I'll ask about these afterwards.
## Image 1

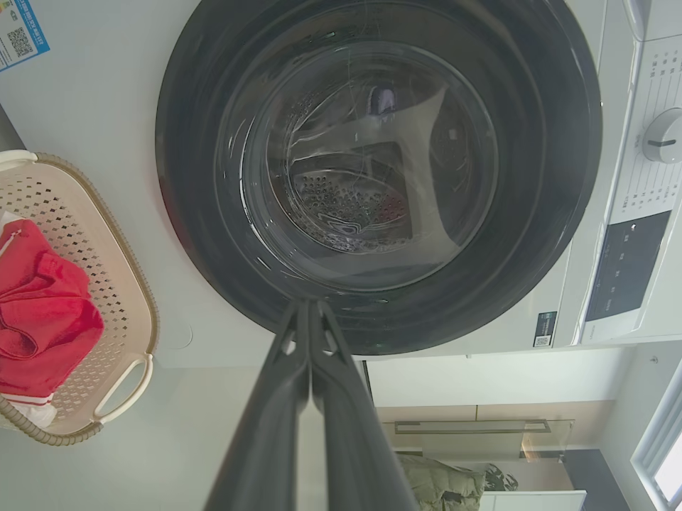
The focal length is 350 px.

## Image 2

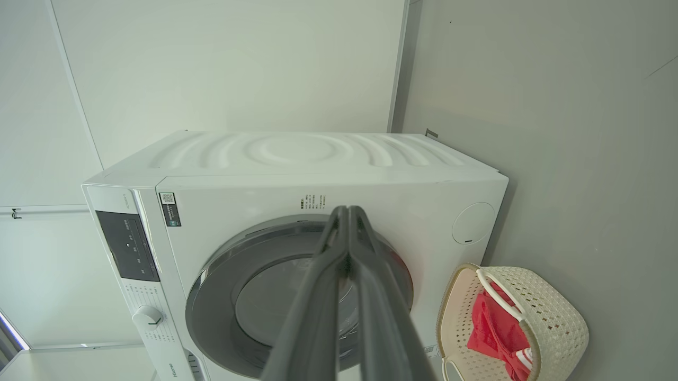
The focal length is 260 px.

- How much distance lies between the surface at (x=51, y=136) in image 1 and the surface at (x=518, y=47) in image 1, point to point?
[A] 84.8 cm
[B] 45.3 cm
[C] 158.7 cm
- B
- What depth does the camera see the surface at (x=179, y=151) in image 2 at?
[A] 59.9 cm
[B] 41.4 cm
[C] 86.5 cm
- A
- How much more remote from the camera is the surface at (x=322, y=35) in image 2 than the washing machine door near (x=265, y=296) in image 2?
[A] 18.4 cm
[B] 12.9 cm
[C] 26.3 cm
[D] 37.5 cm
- C
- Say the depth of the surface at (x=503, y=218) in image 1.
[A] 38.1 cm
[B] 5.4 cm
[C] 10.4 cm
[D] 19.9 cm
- A
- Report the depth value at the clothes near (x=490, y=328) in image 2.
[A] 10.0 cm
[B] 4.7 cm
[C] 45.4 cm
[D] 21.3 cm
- C
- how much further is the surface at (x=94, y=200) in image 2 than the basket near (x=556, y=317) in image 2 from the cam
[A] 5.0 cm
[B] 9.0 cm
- B
